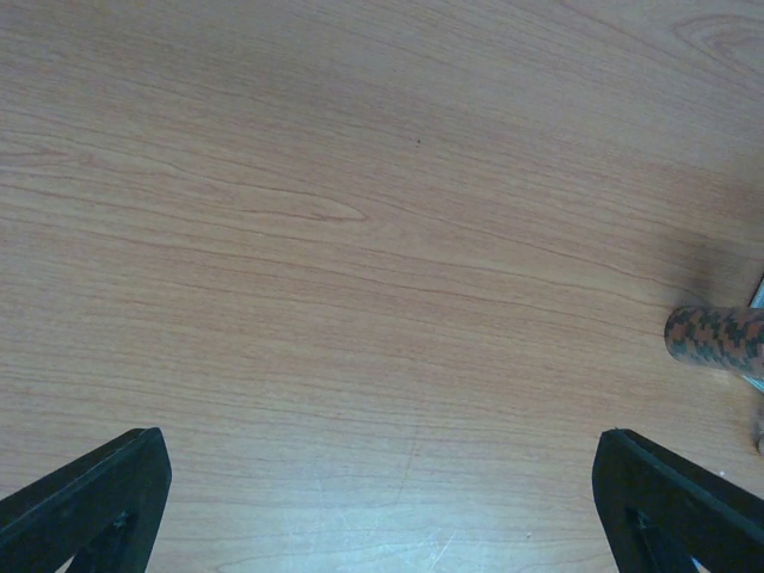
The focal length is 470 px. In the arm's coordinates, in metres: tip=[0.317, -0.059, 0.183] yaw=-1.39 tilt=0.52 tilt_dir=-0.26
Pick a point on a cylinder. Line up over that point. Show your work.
Cylinder: at (714, 337)
Going straight down, the gripper lands at: (309, 362)
Offset right in the image ≈ 0.238 m
Offset up in the image ≈ 0.010 m
Image right, in the arm's axes = (cos(yaw), sin(yaw)) = (cos(-1.39), sin(-1.39)) = (0.180, -0.984)
Image up, in the arm's axes = (-sin(yaw), cos(yaw)) = (0.984, 0.180)
Move = offset right × image right + offset up × image up = 0.238 × (0.180, -0.984) + 0.010 × (0.984, 0.180) = (0.053, -0.232) m
Target = tip + move = (0.317, -0.059) + (0.053, -0.232) = (0.370, -0.291) m
Length of the move = √(0.053² + (-0.232)²) = 0.238 m
Lined up to begin with (within 0.02 m)? 0.238 ≥ 0.02, so no
